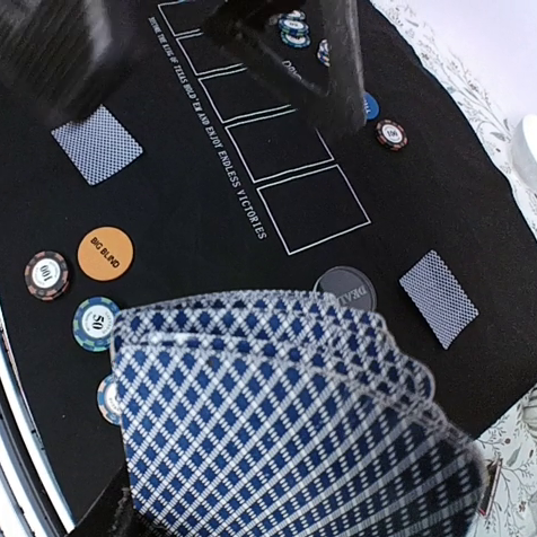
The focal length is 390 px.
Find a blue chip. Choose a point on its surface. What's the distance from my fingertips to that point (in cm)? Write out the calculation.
Where the fingertips would meet: at (235, 464), depth ≈ 9.3 cm
Blue chip: at (94, 322), depth ≈ 28.5 cm
Ahead = object depth − fingertip depth = 28.5 − 9.3 = 19.2 cm
Right of the fingertips ≈ -10.7 cm
Down from the fingertips ≈ -1.0 cm
Total distance = √(ahead² + right² + down²) = √(19.2² + (-10.7)² + (-1.0)²) = 22.0 cm
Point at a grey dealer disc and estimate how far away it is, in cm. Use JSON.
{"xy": [346, 282], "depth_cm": 33.6}
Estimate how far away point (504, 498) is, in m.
0.290
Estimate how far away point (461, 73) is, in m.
0.478
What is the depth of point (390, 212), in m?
0.370
